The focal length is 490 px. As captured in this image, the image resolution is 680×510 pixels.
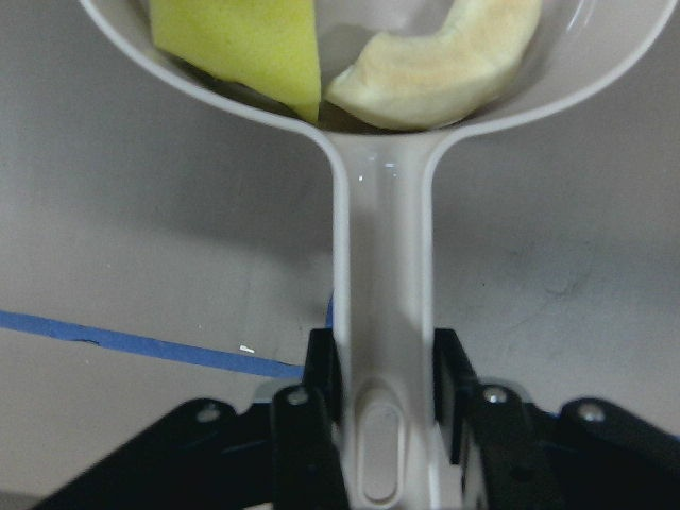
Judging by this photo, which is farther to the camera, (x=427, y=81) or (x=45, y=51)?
(x=45, y=51)

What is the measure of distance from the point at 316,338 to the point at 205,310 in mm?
134

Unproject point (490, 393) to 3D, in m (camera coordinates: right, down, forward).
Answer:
(0.032, 0.031, 0.108)

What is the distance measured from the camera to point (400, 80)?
174mm

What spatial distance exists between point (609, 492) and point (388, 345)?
69mm

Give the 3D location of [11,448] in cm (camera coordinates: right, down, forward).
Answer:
(-17.8, 10.4, 26.0)

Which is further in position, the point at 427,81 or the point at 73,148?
the point at 73,148

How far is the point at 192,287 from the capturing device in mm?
258

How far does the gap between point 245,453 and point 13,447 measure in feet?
0.76

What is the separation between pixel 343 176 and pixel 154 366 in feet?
0.57

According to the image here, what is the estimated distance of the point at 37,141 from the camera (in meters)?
0.25

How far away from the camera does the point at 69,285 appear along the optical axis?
0.26 meters

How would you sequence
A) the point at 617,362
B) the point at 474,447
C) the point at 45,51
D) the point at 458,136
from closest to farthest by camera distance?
the point at 474,447 < the point at 458,136 < the point at 45,51 < the point at 617,362

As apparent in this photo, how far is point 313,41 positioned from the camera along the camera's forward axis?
17.2cm

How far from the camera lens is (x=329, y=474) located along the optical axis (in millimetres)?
82

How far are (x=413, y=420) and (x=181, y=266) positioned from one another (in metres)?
0.16

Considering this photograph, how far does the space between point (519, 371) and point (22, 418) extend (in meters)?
0.27

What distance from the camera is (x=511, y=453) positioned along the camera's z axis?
0.286 ft

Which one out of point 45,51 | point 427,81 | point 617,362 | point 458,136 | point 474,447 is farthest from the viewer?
point 617,362

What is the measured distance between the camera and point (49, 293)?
0.26 m

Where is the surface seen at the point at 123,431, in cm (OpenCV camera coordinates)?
(-11.8, 9.5, 26.3)

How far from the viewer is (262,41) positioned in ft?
0.56

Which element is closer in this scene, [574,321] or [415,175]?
[415,175]
